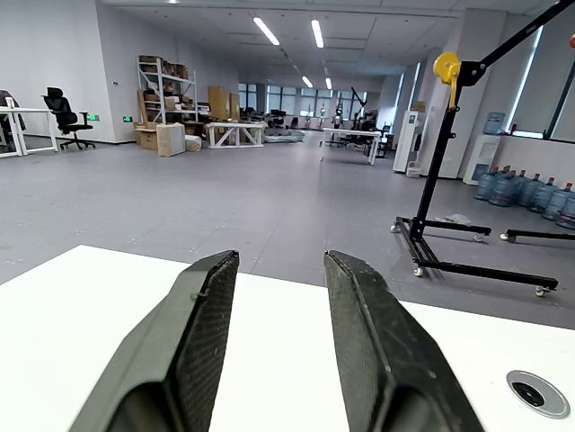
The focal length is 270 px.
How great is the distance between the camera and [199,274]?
74mm

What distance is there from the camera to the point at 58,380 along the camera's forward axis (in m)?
0.263

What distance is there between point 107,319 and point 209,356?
34.9 centimetres

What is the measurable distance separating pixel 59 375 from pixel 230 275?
0.992 ft

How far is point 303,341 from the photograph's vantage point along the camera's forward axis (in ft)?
1.099

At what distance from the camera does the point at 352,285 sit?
0.230 ft

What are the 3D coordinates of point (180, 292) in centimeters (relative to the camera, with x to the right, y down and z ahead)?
(-2.7, 1.4, 6.9)

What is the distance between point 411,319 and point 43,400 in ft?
1.092

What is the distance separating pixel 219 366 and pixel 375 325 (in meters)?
0.045

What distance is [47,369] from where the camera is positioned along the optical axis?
27.2 centimetres

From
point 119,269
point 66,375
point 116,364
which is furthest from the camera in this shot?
point 119,269

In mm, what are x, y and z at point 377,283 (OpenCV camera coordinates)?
(23, 12, 69)

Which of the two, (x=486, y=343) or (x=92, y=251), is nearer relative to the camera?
(x=486, y=343)

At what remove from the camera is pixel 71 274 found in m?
0.419

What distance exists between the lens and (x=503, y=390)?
0.291 meters

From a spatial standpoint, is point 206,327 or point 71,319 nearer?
point 206,327

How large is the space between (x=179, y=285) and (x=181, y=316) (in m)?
0.010

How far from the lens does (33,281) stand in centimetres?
39.8

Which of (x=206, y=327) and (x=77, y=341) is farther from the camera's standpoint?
(x=77, y=341)

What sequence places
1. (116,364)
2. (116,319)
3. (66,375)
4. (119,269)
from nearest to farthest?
(116,364) → (66,375) → (116,319) → (119,269)

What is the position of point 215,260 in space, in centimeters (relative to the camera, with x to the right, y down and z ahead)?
(-2.2, 0.8, 8.3)

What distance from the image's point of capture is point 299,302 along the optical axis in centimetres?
40.0

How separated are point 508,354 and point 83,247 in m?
0.677
